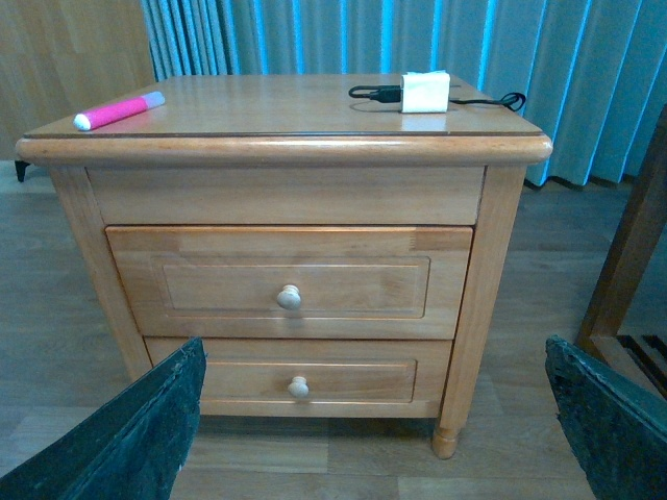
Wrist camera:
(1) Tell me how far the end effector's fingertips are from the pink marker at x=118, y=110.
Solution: The pink marker at x=118, y=110 is 42.2 cm away.
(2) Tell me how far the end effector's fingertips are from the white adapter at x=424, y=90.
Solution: The white adapter at x=424, y=90 is 38.3 cm away.
